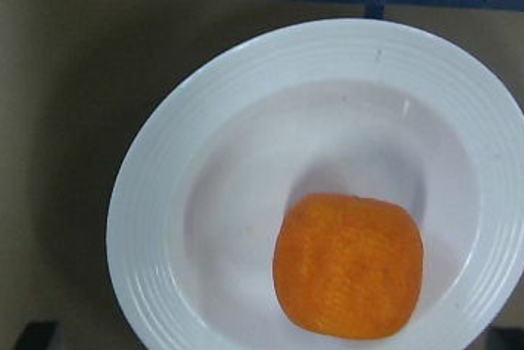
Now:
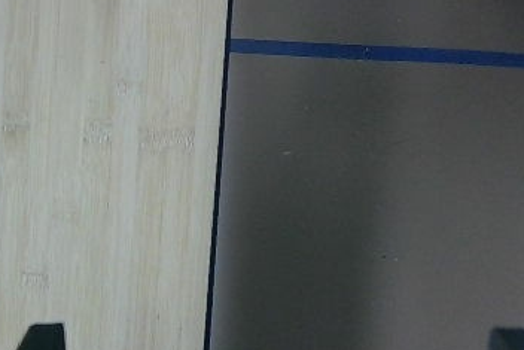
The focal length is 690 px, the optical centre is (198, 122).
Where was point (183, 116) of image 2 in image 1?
out of view
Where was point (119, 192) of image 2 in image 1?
out of view
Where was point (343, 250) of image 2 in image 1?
[71, 248]
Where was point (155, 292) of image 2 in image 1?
out of view
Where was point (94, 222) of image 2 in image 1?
out of view
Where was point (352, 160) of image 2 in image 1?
[76, 132]
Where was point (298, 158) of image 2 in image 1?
out of view
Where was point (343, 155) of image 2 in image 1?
[62, 126]
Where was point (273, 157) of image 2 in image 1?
out of view
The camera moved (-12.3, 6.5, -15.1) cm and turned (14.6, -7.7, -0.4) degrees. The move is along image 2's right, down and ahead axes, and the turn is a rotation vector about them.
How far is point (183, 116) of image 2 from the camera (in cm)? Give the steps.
Same point in image 1: out of view, so can't triangulate
Depth by eye ≈ 47.5 cm
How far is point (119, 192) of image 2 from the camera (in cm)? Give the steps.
Same point in image 1: out of view, so can't triangulate
Depth by eye ≈ 48.1 cm
